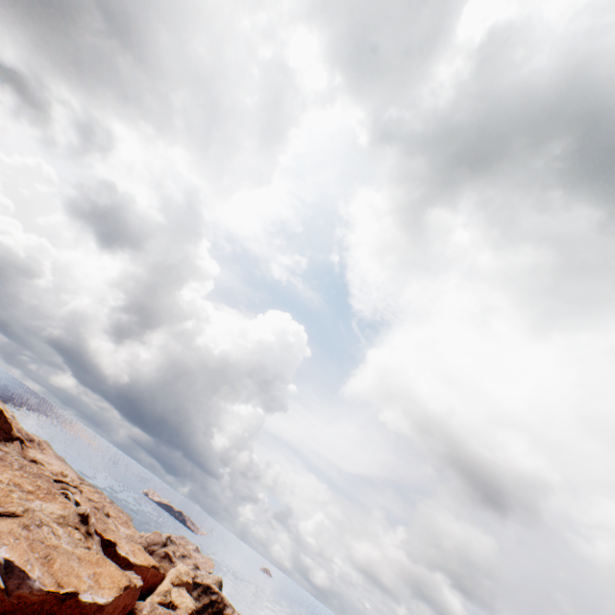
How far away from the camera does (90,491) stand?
7244cm

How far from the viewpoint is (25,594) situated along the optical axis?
2894 centimetres

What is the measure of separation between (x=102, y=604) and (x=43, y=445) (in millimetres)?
62495

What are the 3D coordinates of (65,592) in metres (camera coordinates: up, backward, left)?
(-29.48, -31.81, 25.00)

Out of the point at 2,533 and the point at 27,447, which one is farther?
the point at 27,447

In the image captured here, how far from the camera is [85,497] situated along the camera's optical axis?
207 ft

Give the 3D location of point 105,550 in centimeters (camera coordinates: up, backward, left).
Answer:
(-4638, -5878, 3867)

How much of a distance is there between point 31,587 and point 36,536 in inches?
400

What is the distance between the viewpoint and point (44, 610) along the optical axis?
31.2m

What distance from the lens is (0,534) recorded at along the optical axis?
30.4m

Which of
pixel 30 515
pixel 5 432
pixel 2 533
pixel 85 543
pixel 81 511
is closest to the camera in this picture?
pixel 2 533

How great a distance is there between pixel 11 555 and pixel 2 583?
2.31 metres

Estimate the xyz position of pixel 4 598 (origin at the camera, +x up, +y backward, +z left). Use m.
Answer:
(-26.04, -27.55, 27.16)

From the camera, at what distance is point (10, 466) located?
2024 inches

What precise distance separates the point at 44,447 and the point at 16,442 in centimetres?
1346

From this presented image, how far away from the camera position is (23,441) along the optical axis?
6975 cm

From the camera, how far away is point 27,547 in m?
34.1

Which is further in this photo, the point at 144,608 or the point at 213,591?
the point at 213,591

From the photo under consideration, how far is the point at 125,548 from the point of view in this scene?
63.9 m

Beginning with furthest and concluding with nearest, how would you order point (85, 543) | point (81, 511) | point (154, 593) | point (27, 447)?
point (27, 447) → point (154, 593) → point (81, 511) → point (85, 543)

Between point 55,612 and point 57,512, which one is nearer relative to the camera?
point 55,612

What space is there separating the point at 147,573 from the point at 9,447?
38.9 metres

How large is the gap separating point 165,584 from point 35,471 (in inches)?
1370
